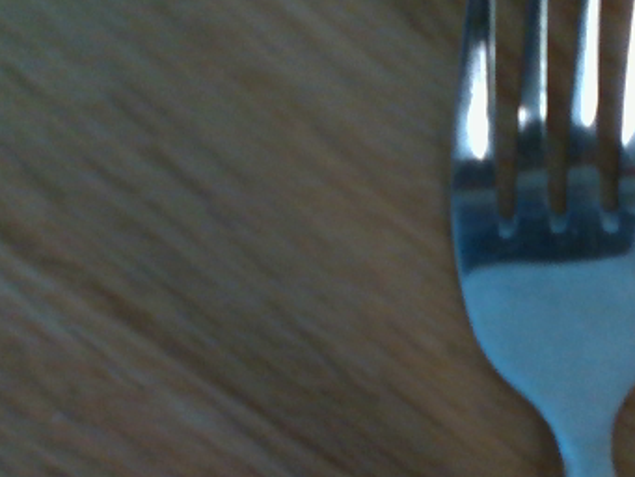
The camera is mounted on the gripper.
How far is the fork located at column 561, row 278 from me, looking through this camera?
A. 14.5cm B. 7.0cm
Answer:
A
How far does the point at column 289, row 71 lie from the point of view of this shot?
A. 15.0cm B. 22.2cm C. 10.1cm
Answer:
A
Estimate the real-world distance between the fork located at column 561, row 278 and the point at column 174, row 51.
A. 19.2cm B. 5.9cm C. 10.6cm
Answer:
B
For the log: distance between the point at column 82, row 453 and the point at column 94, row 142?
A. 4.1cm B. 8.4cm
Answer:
A
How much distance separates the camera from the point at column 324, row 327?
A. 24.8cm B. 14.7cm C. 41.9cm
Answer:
B
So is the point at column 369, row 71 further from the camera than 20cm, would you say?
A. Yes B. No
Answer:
B
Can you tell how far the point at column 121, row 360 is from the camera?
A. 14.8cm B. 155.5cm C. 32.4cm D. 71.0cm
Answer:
A
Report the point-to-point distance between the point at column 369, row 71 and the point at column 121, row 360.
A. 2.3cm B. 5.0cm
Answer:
B
